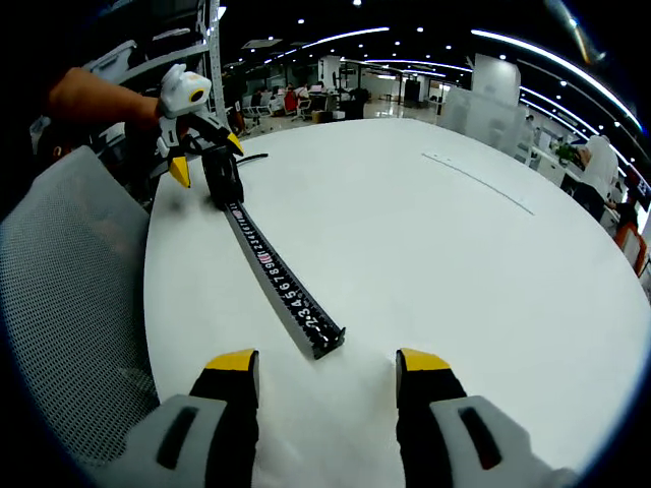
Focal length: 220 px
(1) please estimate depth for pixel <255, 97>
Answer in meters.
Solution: 3.753 meters
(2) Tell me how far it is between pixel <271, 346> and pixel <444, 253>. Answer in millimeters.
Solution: 191 millimeters
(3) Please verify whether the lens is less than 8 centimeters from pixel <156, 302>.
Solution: no
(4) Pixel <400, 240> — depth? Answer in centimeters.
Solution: 22.5 centimeters
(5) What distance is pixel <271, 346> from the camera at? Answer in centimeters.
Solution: 14.2 centimeters
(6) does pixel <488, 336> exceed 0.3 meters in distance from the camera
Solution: no
